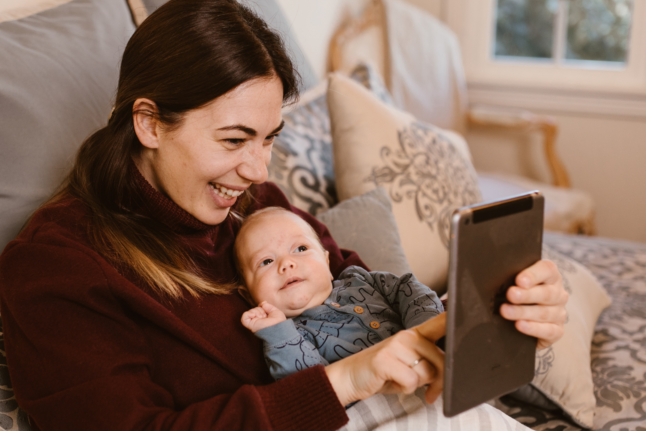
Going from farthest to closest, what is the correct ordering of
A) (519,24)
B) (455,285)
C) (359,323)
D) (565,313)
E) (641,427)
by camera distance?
(519,24), (641,427), (359,323), (565,313), (455,285)

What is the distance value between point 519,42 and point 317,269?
236 centimetres

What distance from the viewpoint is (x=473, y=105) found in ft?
10.0

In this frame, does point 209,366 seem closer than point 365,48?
Yes

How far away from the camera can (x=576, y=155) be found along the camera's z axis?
298 centimetres

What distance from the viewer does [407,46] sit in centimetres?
256

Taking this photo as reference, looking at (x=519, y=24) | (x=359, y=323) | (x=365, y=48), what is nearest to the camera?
(x=359, y=323)

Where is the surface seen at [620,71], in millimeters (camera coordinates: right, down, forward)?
(1305, -632, 2877)

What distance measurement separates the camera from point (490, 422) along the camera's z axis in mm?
855

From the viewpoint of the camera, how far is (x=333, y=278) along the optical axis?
1.18m

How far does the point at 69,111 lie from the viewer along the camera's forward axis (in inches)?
42.1

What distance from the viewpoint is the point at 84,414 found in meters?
0.71

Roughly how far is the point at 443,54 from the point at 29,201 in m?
2.07

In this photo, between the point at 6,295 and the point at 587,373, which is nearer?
the point at 6,295

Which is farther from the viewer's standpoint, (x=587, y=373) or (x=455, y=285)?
(x=587, y=373)

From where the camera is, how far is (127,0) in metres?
1.38

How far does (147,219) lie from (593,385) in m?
0.95

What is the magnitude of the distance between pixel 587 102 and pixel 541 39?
363mm

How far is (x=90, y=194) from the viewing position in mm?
930

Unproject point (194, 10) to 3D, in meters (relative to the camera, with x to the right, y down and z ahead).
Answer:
(-0.18, -0.29, 0.90)

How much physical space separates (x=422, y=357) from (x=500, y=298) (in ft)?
0.39

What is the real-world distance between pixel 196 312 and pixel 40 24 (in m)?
0.62

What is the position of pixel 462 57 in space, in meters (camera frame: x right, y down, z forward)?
(0.66, -0.75, 3.10)
